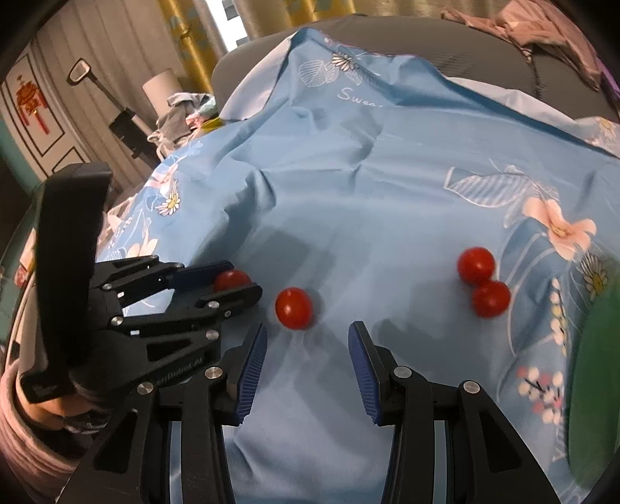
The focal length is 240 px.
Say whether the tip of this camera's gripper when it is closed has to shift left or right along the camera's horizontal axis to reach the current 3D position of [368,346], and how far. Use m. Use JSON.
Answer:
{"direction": "right", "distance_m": 0.025}

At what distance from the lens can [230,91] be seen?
17.88 inches

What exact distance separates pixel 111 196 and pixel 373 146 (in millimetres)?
2426

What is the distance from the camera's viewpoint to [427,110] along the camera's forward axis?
0.31 m

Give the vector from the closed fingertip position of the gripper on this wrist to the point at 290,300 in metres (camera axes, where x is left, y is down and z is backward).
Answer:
(0.013, -0.014, -0.025)

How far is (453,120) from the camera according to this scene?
278 millimetres

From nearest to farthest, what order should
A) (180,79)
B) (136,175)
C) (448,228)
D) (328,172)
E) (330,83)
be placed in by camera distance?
(448,228) → (328,172) → (330,83) → (180,79) → (136,175)

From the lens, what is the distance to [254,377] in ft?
0.28

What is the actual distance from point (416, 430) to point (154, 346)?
0.11m

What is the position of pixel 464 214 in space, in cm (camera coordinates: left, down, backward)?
(-13.4, -4.4, -17.1)

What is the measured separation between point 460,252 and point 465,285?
1.15 inches

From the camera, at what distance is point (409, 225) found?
7.39 inches

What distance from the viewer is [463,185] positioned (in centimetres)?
16.9

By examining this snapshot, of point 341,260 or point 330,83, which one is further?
point 330,83

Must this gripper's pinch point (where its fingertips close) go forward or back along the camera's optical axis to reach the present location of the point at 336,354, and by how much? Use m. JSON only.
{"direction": "forward", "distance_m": 0.019}

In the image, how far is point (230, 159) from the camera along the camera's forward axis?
0.939 feet

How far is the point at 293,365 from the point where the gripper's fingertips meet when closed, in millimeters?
39

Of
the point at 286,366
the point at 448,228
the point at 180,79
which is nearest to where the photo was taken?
the point at 286,366

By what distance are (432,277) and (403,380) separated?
0.11 meters

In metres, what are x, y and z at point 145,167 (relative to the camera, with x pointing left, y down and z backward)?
(1.218, -0.737, -1.364)

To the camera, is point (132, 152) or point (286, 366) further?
point (132, 152)

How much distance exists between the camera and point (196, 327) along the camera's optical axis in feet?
0.40

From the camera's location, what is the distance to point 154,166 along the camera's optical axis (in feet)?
3.47

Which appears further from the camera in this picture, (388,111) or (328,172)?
(388,111)

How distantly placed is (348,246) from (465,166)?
0.555 ft

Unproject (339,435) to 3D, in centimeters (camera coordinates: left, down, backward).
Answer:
(-1.8, 10.1, -11.6)

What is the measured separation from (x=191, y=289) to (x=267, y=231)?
0.09m
